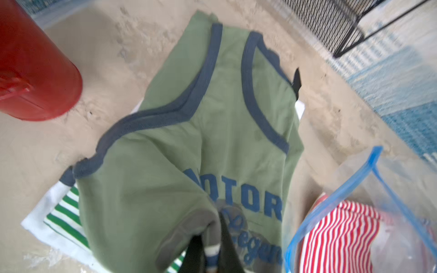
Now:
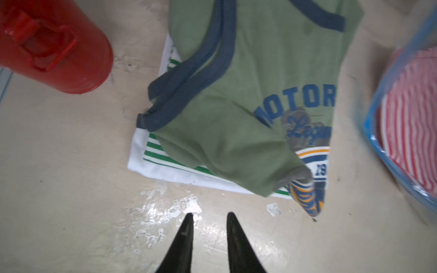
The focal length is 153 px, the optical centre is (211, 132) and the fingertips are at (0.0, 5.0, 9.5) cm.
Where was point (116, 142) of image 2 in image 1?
[31, 185]
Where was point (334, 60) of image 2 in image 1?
[279, 173]
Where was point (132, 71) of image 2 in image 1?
[90, 119]
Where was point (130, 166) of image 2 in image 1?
[25, 223]
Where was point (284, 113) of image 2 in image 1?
[218, 200]
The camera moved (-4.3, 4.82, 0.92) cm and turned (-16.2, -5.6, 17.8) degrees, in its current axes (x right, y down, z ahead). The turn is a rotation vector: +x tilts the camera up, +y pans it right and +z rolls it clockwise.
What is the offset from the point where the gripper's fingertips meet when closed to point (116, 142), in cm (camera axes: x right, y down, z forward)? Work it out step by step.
Same point in image 1: (31, 185)
Lens distortion: small
Corrected for the turn = (31, 185) rotated by (16.2, 5.6, -17.8) degrees = (90, 178)
Parallax in y = 178 - 142 = 36 px
Pixels from centre = 178 - 132 = 46 px
Depth = (focal length * move down - pixels from centre * move ahead) / parallax = (153 * 4.82 - 46 * 0.92) / 36 = (737.46 - 42.32) / 36 = 695.14 / 36 = 19.3 cm
Right of the camera = (x - centre x) * depth / focal length = (116 - 211) * 19.3 / 153 = -12.0 cm
Down from the camera = (y - centre y) * depth / focal length = (142 - 132) * 19.3 / 153 = 1.3 cm
Offset = (right, down, depth) - fingertips = (-12.0, 1.3, 19.3) - (0.0, 5.0, 9.5) = (-12.0, -3.7, 9.8) cm
Between the fingers? no
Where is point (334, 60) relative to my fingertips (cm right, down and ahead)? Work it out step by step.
Same point in image 1: (279, 173)
Lens distortion: small, but non-square pixels can throw off triangulation
Estimated depth ~ 19.2 cm
Right of the camera ~ 15.5 cm
Down from the camera ~ -8.5 cm
Offset = (right, down, depth) - fingertips = (15.5, -8.5, 19.2) - (0.0, 5.0, 9.5) = (15.5, -13.5, 9.7) cm
Between the fingers? no
